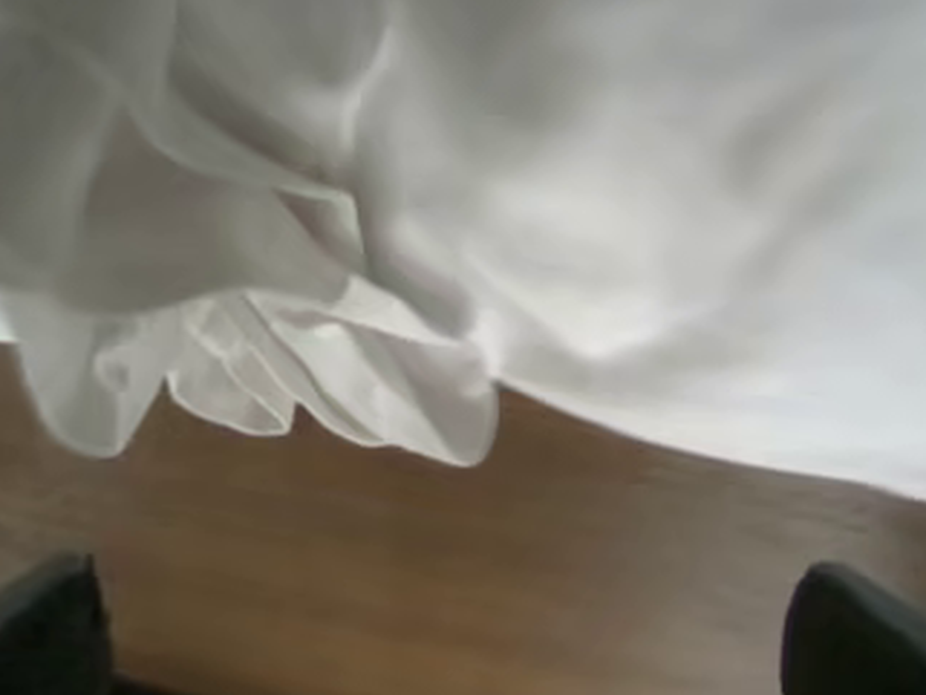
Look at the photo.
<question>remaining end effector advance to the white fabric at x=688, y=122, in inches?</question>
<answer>3.7 in</answer>
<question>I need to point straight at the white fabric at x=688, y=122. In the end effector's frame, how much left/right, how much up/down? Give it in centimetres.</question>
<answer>4.3 cm right, 2.4 cm up</answer>
